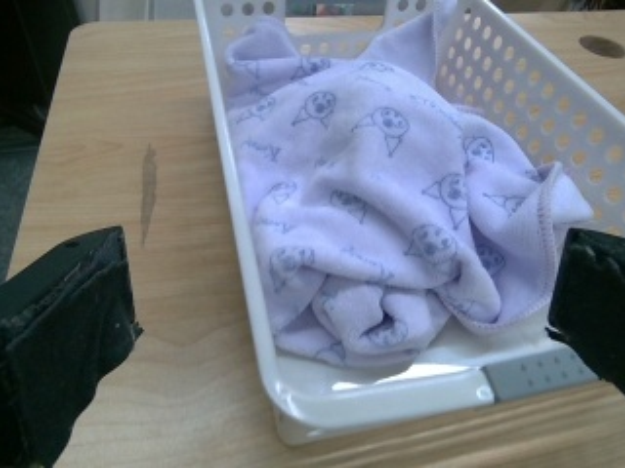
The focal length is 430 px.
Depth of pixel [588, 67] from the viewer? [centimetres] Pixel [588, 67] sits about 43.8 centimetres away.
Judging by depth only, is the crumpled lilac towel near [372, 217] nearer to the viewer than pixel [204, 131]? yes
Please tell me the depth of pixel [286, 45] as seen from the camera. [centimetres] Roughly 30.2 centimetres.
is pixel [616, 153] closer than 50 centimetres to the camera yes
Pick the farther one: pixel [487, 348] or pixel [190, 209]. Pixel [190, 209] is further away.
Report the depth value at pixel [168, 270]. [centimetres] 23.5 centimetres, roughly.
